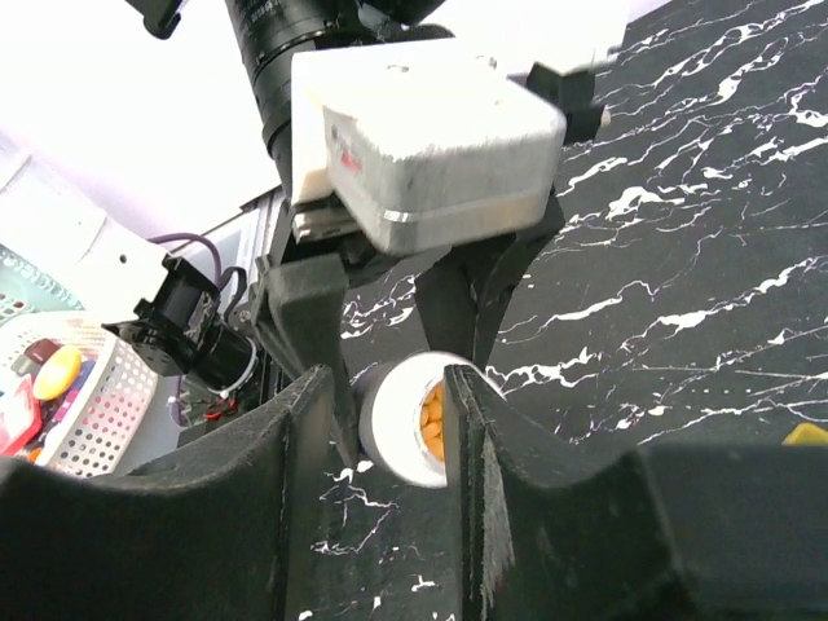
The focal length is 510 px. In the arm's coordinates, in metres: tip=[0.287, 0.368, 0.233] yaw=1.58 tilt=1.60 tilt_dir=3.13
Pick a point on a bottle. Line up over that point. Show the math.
Bottle: at (395, 435)
Where the gripper would land: (562, 557)
Offset right in the picture: about -0.018 m
Offset up in the picture: about 0.002 m
Picture right, in the arm's axes = (cos(yaw), sin(yaw)) = (cos(1.58), sin(1.58)) = (-0.009, 1.000)
Picture up, in the arm's axes = (-sin(yaw), cos(yaw)) = (-1.000, -0.009)
Move = offset right * picture right + offset up * picture up = -0.018 * (-0.009, 1.000) + 0.002 * (-1.000, -0.009) = (-0.002, -0.018) m
New position = tip + move = (0.287, 0.368) + (-0.002, -0.018) = (0.285, 0.350) m
Length of the move = sqrt((-0.002)^2 + (-0.018)^2) = 0.018 m
Lined up before the move (within 0.02 m)? 0.018 < 0.02, so yes
